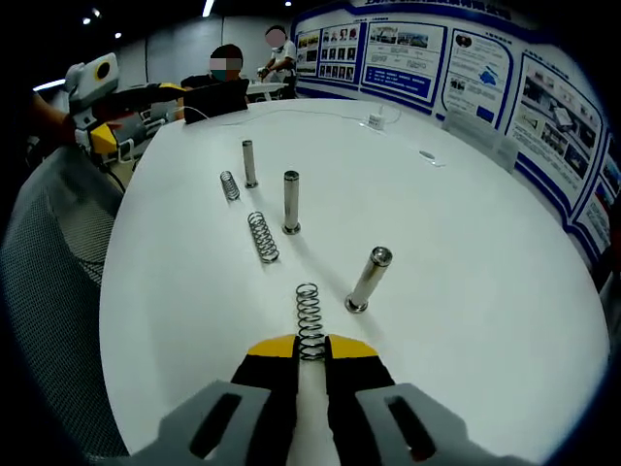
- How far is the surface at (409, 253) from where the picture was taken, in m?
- About 0.180m.
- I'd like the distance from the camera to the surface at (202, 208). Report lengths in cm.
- About 20.3cm.
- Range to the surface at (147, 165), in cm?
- About 29.2cm.
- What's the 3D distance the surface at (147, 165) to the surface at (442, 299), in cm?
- About 51.3cm.
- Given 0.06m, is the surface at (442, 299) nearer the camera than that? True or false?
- False.
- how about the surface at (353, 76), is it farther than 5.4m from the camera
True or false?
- False.
